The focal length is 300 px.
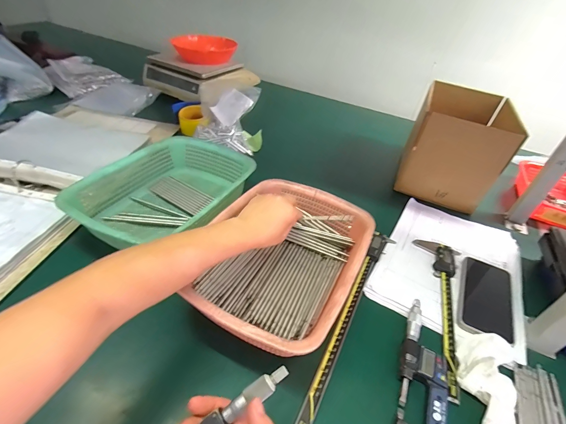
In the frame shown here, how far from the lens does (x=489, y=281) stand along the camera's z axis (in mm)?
716

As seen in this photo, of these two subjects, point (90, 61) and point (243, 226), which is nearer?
point (243, 226)

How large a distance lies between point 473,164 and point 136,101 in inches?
34.75

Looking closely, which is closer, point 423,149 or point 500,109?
point 423,149

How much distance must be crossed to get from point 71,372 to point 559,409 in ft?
1.70

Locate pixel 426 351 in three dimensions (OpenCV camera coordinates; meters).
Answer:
(0.184, 0.179, 0.384)

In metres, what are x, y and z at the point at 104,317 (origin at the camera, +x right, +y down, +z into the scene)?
(-0.143, 0.085, 0.239)

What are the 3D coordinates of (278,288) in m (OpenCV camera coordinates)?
(-0.006, 0.115, 0.446)

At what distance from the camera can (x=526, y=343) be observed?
0.42 m

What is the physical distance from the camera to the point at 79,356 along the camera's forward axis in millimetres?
226

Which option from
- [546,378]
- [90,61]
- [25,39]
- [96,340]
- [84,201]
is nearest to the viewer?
[96,340]

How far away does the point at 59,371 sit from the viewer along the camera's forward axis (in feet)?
0.69

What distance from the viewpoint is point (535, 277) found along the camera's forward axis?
1.750ft

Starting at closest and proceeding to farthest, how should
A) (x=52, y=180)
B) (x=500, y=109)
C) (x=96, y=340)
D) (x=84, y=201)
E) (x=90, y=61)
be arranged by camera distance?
(x=96, y=340), (x=84, y=201), (x=52, y=180), (x=500, y=109), (x=90, y=61)

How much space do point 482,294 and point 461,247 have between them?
25.4cm

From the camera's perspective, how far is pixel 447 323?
0.43 m

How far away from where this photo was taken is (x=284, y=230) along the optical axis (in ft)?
1.43

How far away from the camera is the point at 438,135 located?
0.60 metres

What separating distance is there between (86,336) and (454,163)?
2.151ft

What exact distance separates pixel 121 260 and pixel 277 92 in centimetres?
107.0

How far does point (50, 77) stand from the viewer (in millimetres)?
887

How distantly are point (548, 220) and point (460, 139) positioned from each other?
26.8cm

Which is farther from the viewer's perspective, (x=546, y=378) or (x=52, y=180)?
(x=52, y=180)
